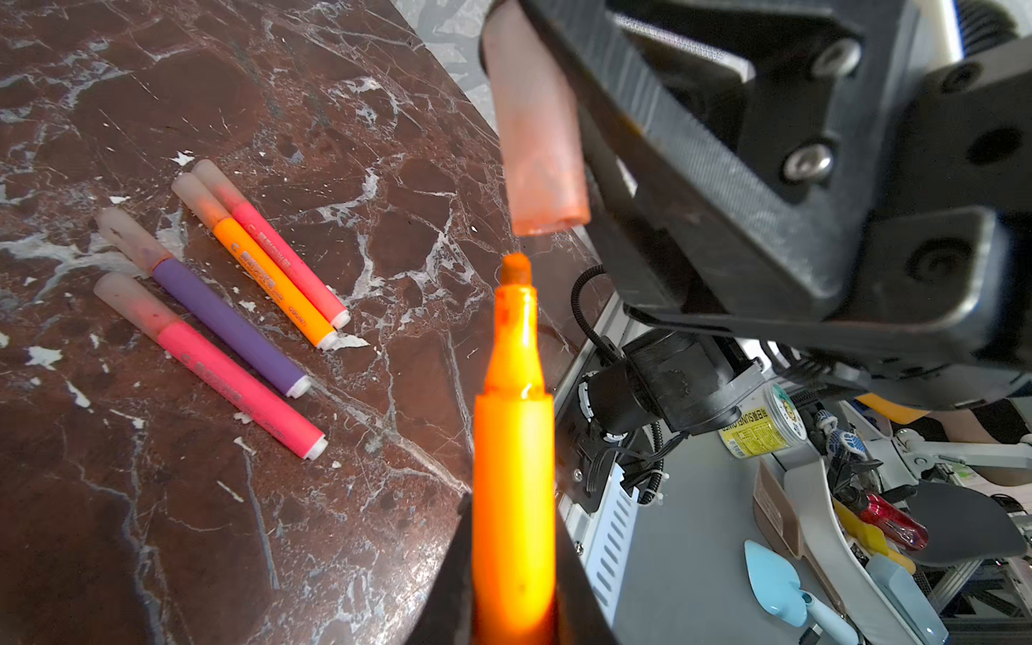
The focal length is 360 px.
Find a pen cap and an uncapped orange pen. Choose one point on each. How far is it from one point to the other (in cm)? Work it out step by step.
Pen cap: at (539, 128), depth ≈ 6.5 cm
Uncapped orange pen: at (514, 457), depth ≈ 6.2 cm
Offset in the image plane ≈ 5.4 cm
Depth offset = 6.5 - 6.2 = 0.3 cm
Total distance = √(offset in the image plane² + depth offset²) = √(5.4² + 0.3²) = 5.4 cm
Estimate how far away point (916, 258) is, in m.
0.064
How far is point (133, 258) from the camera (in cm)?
19.8
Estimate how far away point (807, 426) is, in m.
0.575
